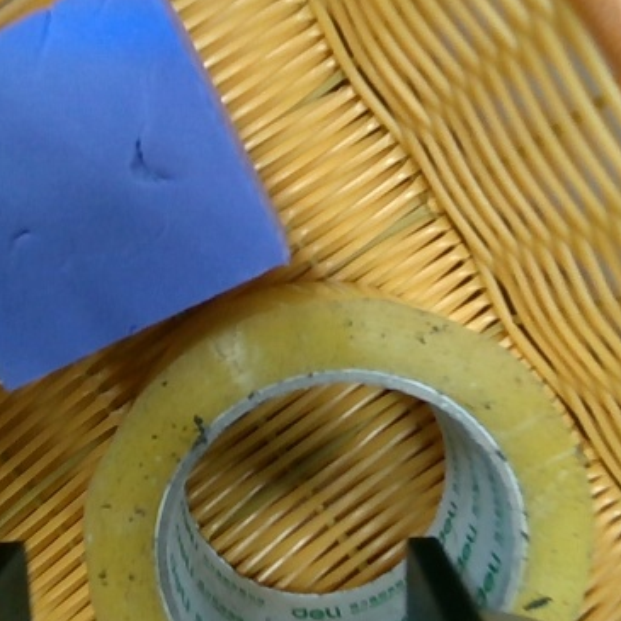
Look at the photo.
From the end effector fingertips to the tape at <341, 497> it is four centimetres.
